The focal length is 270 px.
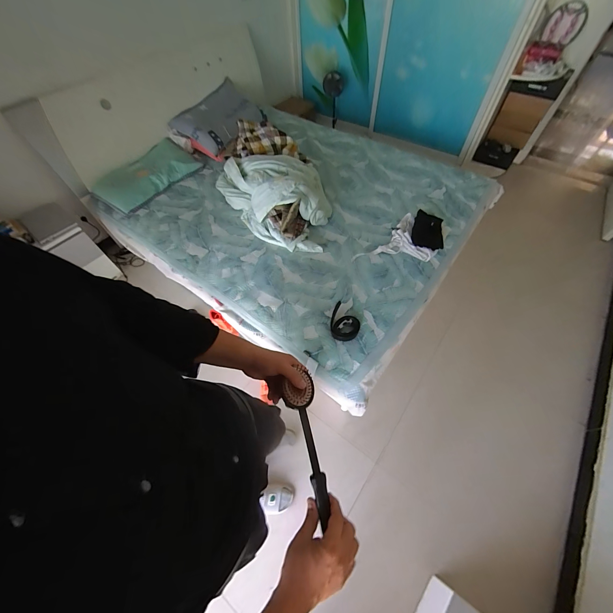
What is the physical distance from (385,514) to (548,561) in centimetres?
62.7

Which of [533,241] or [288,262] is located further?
[533,241]

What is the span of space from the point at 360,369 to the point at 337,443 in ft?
1.72

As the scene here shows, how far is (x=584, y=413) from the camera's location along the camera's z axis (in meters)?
1.38

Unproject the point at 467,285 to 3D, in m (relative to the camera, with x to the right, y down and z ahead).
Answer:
(1.244, -0.166, 2.079)

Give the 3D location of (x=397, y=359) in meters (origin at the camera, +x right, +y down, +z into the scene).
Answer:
(0.571, 0.333, 1.687)

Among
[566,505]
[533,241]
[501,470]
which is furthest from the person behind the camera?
[533,241]

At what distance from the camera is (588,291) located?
180.1cm

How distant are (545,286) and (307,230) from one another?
1.79m

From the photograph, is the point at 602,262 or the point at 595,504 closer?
the point at 595,504

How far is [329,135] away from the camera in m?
2.16

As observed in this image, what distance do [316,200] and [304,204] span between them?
6.7cm

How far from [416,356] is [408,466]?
0.63m

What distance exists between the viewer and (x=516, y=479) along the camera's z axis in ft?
4.30

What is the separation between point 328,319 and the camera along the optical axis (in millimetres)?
1245

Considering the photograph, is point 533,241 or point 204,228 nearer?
point 204,228

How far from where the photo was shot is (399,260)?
57.84 inches

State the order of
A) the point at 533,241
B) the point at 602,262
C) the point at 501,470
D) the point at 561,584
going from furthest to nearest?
the point at 533,241 > the point at 602,262 > the point at 501,470 > the point at 561,584

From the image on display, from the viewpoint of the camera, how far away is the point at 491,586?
43.84 inches

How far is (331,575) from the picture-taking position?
0.42 meters

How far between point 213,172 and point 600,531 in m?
2.70

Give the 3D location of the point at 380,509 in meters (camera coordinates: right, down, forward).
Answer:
(0.337, 0.920, 1.217)

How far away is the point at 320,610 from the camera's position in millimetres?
1100
